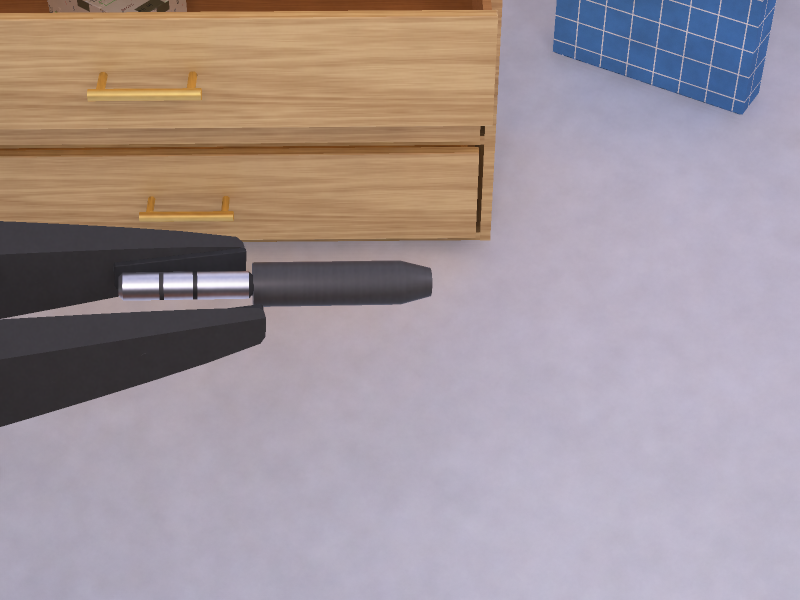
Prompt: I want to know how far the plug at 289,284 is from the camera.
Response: Approx. 36.0 cm

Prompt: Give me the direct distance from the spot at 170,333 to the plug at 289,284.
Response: Approx. 3.2 cm

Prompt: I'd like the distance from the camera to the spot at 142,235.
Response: Approx. 36.4 cm

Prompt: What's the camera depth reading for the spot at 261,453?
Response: Approx. 158.7 cm

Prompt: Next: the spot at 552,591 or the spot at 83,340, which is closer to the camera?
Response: The spot at 83,340

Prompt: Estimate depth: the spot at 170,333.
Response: Approx. 34.2 cm

